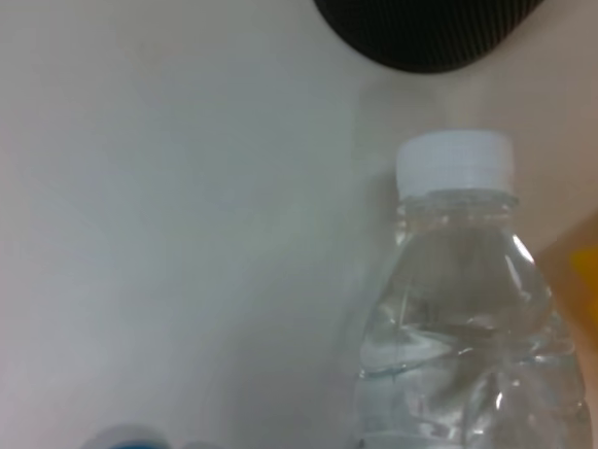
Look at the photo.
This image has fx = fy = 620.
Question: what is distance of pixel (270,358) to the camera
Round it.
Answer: 0.19 m

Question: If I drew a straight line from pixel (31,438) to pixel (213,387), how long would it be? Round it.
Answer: 0.05 m

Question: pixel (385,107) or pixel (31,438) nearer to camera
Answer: pixel (31,438)

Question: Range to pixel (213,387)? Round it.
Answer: 0.18 m

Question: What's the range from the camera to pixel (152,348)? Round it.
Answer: 0.18 m

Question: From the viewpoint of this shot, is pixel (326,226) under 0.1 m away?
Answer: no

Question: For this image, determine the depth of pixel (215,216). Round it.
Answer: 0.19 m

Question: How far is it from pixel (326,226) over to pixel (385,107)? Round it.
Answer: 0.04 m

